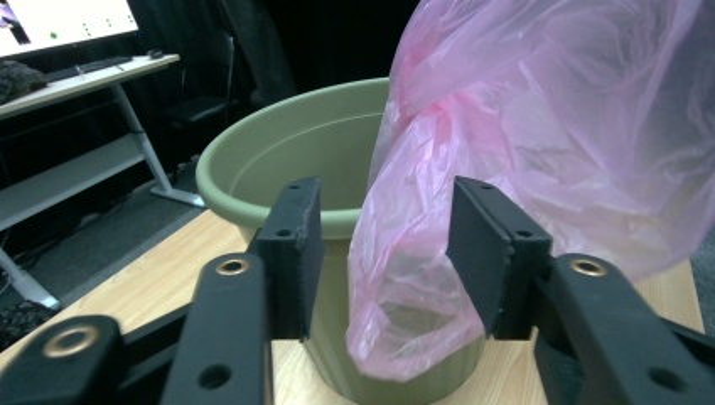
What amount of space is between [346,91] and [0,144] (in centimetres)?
190.9

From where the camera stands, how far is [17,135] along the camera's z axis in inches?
61.27

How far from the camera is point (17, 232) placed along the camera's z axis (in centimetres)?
164.1

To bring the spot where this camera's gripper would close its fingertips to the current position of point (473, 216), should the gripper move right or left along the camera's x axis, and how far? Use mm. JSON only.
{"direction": "right", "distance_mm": 19}

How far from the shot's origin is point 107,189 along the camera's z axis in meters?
1.96

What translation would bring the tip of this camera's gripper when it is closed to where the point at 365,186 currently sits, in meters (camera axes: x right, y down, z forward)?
(-0.002, -0.024, 0.248)

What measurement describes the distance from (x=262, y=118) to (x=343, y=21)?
3.777 ft

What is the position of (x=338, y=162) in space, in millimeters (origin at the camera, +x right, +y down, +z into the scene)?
(-19, -38, 349)

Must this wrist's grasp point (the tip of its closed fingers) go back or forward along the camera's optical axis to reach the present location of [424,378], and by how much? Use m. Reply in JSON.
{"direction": "forward", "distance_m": 0.138}

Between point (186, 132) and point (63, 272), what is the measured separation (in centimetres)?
101.2

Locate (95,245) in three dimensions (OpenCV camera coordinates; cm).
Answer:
(-123.6, 20.1, 170.9)

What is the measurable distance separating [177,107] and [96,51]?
42.8cm

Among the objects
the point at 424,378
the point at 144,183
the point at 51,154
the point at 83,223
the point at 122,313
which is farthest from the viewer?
the point at 144,183

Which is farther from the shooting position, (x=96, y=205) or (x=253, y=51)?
(x=96, y=205)

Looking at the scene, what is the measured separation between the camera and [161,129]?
209.1 centimetres

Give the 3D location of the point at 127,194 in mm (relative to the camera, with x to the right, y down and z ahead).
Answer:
(-1302, -45, 2056)

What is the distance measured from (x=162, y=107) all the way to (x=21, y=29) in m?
0.68

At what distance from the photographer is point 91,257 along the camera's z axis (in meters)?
1.63

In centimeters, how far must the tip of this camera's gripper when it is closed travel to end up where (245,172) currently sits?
19.5

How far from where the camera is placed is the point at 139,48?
6.508 feet

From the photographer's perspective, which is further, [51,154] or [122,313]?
[51,154]

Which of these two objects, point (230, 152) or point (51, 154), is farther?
point (51, 154)

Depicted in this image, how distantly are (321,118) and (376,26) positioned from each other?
3.395 ft

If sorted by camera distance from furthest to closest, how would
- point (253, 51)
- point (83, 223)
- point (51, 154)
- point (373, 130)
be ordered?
point (83, 223)
point (51, 154)
point (253, 51)
point (373, 130)

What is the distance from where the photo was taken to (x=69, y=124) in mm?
1700

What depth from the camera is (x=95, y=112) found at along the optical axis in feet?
5.81

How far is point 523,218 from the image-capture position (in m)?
0.08
